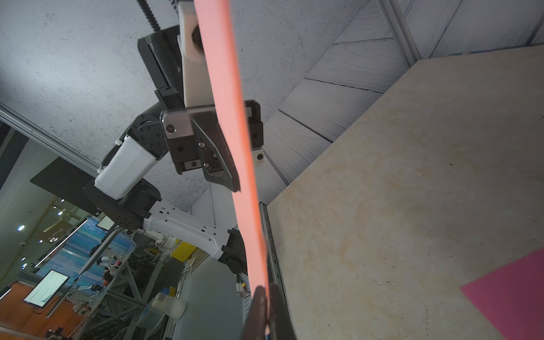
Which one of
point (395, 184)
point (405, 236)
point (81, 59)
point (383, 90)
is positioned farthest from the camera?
point (383, 90)

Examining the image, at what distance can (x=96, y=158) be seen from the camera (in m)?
0.64

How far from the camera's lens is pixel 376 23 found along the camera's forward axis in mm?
575

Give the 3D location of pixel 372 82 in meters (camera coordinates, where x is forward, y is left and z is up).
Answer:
(0.632, -0.344, 0.304)

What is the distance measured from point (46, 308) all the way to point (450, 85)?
3.60 m

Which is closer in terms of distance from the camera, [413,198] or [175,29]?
[175,29]

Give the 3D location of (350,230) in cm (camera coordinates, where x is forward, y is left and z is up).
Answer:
(42.4, -18.0, -10.2)

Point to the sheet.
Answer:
(232, 118)

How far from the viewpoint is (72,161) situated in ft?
2.05

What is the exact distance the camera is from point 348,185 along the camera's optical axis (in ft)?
1.65

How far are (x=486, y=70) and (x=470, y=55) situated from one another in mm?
88

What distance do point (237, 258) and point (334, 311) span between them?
23.8cm

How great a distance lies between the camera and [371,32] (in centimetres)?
58.2

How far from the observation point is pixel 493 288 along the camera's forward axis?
0.765 ft

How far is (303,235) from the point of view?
51.5cm

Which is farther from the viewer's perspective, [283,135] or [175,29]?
[283,135]

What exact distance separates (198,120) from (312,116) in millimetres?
565

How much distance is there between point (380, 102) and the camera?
603 millimetres
